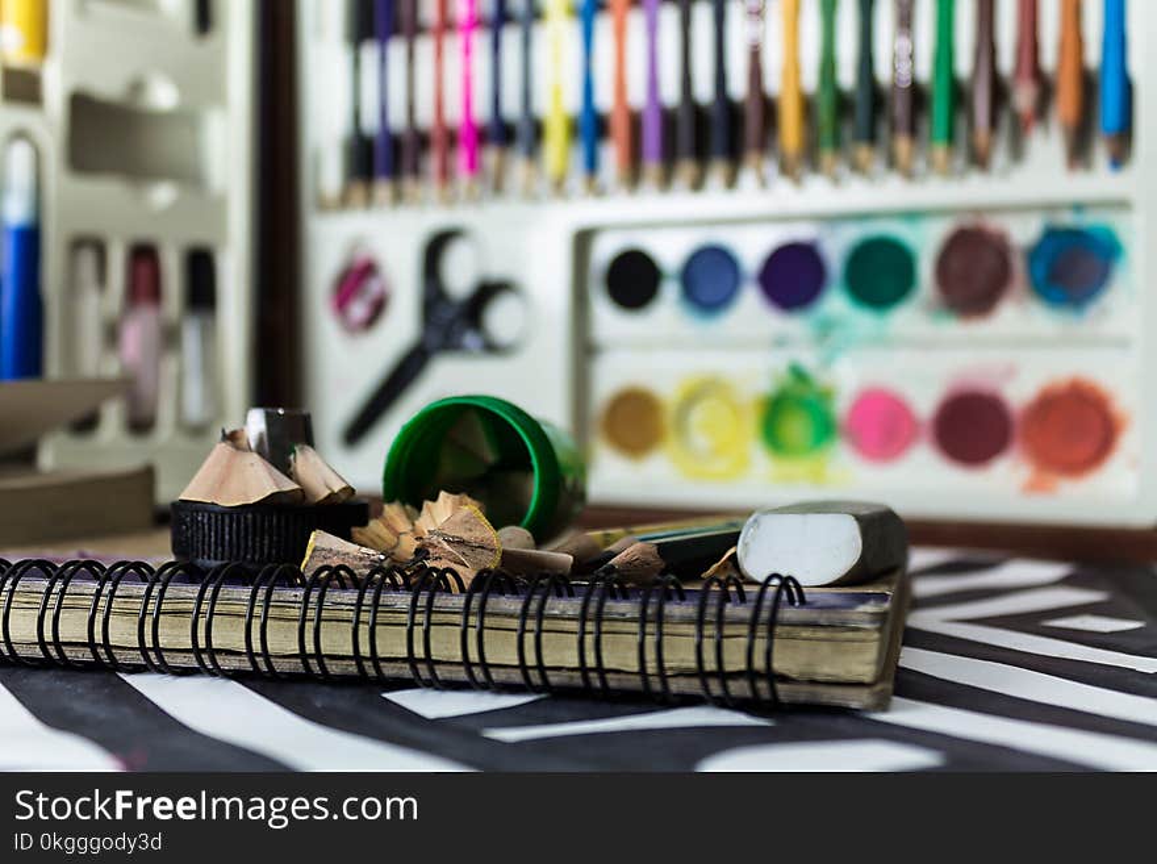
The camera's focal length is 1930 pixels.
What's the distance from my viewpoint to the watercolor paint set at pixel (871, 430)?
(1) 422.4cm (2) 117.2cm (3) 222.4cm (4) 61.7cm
(4) 61.7cm
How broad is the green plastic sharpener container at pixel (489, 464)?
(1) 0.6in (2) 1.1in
(2) 1.1in
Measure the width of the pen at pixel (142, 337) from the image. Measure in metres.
0.014m
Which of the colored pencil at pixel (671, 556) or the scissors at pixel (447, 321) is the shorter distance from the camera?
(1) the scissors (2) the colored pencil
(2) the colored pencil
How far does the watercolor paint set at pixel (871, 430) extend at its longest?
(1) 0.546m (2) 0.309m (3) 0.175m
(3) 0.175m
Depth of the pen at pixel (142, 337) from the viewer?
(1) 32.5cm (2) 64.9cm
(2) 64.9cm
